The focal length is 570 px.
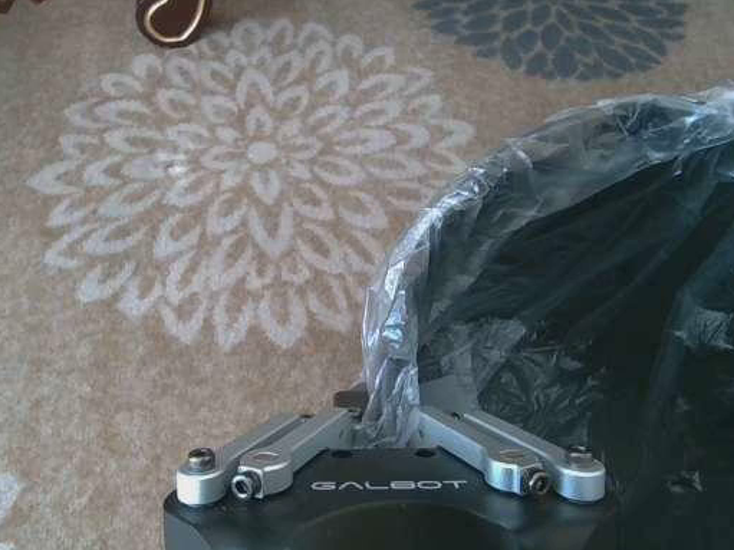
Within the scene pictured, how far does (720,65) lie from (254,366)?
674 mm

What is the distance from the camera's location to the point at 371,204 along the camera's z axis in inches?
22.13

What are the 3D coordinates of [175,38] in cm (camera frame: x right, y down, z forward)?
(-22.7, -28.2, 65.9)

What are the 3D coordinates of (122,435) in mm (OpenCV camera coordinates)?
(-188, 124, 428)

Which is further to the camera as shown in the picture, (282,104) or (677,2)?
(677,2)

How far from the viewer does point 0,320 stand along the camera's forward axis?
468 mm

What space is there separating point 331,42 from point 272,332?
1.292 ft

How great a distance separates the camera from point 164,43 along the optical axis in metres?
0.661

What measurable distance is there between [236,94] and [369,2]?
24.0 cm

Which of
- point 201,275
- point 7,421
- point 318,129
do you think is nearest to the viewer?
point 7,421

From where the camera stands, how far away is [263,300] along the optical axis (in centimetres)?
49.8

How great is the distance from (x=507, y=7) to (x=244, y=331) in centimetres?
56.2

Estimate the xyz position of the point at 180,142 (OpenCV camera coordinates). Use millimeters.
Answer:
(-197, -140, 588)

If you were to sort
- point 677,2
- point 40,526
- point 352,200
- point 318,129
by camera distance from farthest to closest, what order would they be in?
point 677,2
point 318,129
point 352,200
point 40,526

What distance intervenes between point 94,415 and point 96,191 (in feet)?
0.753

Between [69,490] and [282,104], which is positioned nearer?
[69,490]

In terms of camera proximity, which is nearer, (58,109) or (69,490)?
(69,490)

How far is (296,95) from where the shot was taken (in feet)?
2.087

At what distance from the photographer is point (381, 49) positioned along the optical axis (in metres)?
0.688

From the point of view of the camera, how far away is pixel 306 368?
1.537 feet

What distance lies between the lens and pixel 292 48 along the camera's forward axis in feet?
2.226

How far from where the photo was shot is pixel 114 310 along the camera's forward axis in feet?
1.581

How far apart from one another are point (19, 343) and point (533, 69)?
0.621m
